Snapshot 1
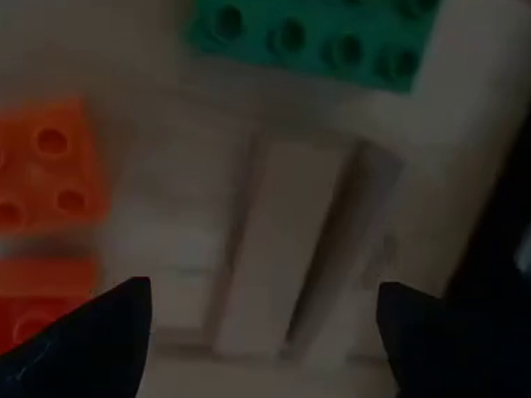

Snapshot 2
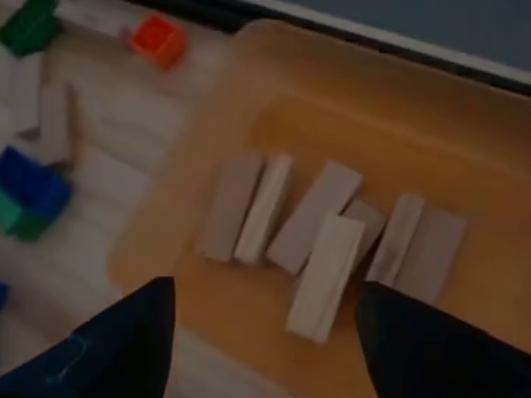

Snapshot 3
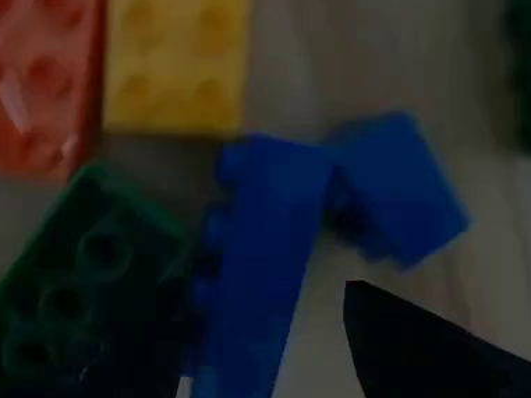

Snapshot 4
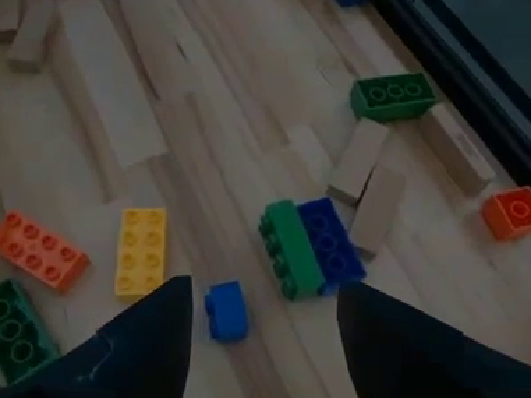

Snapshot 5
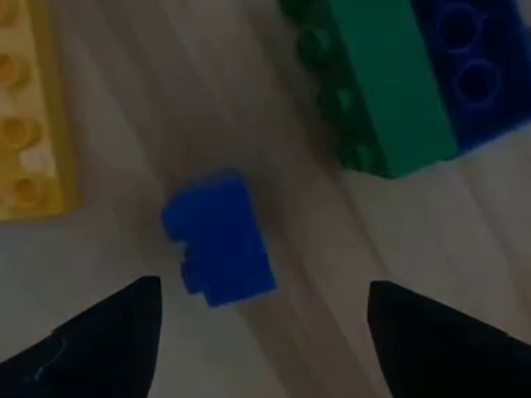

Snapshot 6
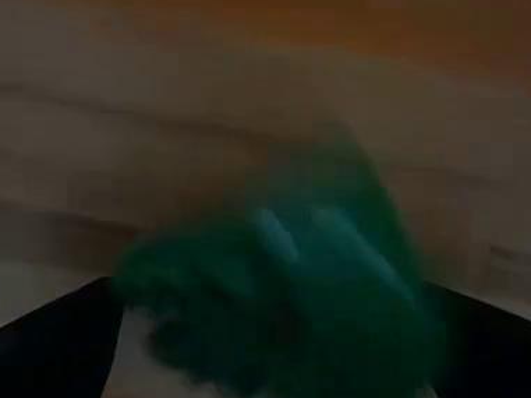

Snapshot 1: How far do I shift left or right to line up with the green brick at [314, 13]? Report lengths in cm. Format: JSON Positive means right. {"right_cm": 1.1}
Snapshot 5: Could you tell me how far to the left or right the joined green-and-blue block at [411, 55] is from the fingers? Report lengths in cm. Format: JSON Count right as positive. {"right_cm": 3.6}
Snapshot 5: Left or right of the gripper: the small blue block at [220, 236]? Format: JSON {"estimate": "left"}
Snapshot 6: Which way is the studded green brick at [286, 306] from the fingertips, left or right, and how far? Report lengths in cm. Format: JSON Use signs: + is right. {"right_cm": 0.2}
